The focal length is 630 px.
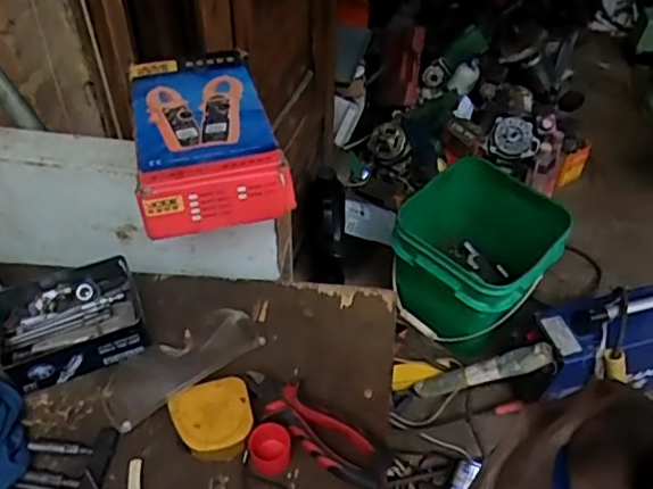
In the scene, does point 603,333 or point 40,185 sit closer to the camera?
point 40,185

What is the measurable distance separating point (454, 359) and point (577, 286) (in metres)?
0.307

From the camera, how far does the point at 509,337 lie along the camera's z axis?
3.854 feet

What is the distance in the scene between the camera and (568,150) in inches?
47.93

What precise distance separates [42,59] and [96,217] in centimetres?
17.1

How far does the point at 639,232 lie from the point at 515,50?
44.9 cm

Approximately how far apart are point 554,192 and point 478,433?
49.7cm

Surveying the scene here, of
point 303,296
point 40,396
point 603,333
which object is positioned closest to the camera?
point 40,396

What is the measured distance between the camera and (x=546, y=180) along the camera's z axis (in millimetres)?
1220

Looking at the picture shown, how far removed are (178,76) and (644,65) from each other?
0.893 meters

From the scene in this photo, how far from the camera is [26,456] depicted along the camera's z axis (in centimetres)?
51.7

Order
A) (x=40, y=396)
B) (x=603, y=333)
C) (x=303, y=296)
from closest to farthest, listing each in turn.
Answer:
(x=40, y=396), (x=303, y=296), (x=603, y=333)

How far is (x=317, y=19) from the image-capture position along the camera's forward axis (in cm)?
103.7

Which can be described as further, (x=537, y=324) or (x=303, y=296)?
(x=537, y=324)

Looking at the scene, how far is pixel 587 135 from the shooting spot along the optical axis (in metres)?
1.254

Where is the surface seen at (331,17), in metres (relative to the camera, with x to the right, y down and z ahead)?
(0.009, -0.387, 1.079)

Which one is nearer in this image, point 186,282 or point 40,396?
point 40,396

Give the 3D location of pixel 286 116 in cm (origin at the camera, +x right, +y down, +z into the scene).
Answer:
(-6.5, -20.6, 101.8)

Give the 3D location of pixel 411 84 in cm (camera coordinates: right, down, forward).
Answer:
(16.3, -30.8, 121.9)

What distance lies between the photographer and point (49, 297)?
0.582 metres

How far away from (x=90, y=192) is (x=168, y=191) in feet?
0.484

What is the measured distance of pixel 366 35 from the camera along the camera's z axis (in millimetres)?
1136

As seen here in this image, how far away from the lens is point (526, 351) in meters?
1.123
